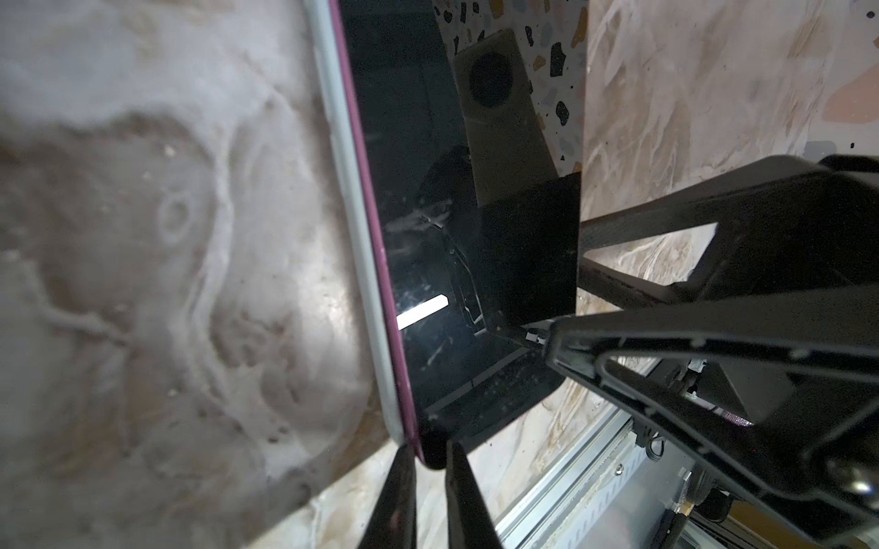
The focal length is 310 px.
How big a vertical shift, in the tool frame, aims the gripper at the phone? Roughly is fine.
Up by 7 centimeters.

how much left or right till im lined up with the phone
Roughly is fine.
Right by 1 centimeter.

Would a 6 centimeters advance of the TCP along its approach vector fall short of the phone?
No.

